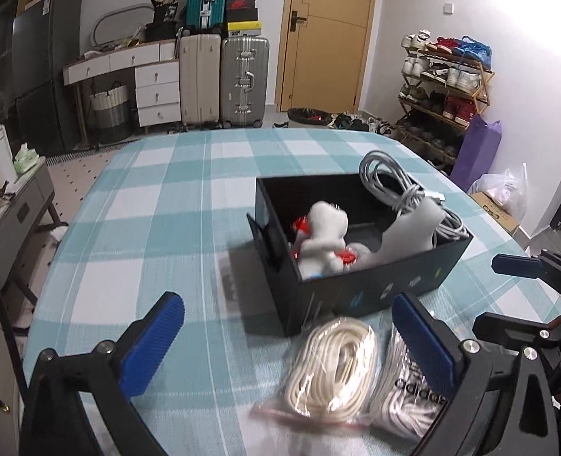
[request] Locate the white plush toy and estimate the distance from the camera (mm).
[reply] 327,235, 194 mm
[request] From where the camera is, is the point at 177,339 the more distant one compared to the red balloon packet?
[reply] Not in this picture.
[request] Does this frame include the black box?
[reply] Yes.
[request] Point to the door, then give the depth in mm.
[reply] 327,33, 1777 mm
